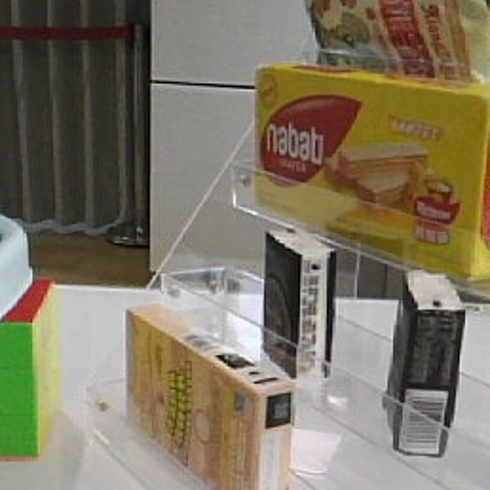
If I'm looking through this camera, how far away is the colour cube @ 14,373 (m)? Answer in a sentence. The colour cube @ 14,373 is at a depth of 0.556m.
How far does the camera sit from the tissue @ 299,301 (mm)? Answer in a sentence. The range from the camera to the tissue @ 299,301 is 500mm.
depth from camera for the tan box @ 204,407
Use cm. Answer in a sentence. The range from the camera to the tan box @ 204,407 is 52.2cm.
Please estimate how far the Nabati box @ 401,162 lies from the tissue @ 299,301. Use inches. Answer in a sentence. Measured in 3D, the distance from the Nabati box @ 401,162 to the tissue @ 299,301 is 3.5in.
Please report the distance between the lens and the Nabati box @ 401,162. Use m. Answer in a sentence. In camera coordinates, the Nabati box @ 401,162 has a depth of 0.484m.
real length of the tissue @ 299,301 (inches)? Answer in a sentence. The estimated length of the tissue @ 299,301 is 3.1in.
